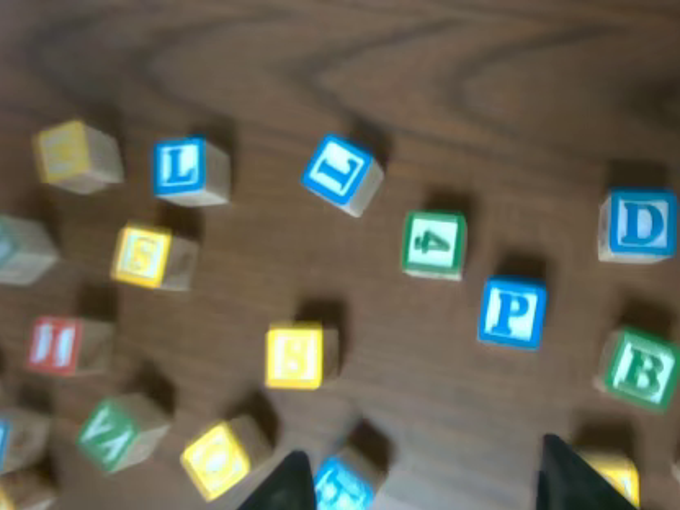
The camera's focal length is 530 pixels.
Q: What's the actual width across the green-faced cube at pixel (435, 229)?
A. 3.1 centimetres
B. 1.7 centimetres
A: A
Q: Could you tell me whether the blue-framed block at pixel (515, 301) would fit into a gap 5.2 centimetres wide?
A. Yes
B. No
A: A
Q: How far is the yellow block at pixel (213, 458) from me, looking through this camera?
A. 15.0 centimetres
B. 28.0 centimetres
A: B
